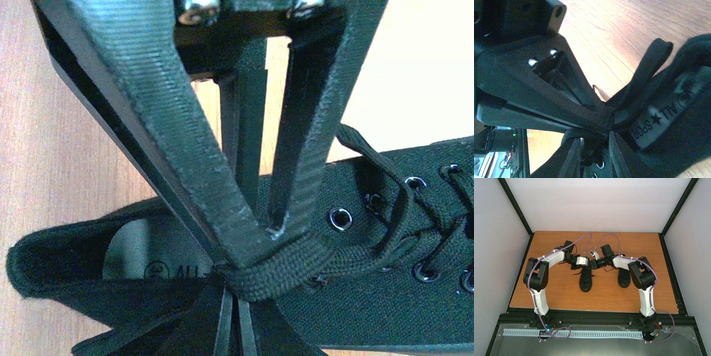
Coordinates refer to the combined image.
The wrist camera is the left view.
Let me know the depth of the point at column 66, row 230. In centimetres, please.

The point at column 66, row 230 appears at a camera distance of 10.4 centimetres.

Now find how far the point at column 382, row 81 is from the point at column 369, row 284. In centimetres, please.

The distance from the point at column 369, row 284 to the point at column 382, row 81 is 12.3 centimetres.

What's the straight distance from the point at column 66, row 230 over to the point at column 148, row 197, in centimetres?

The Euclidean distance from the point at column 66, row 230 to the point at column 148, row 197 measures 7.2 centimetres.

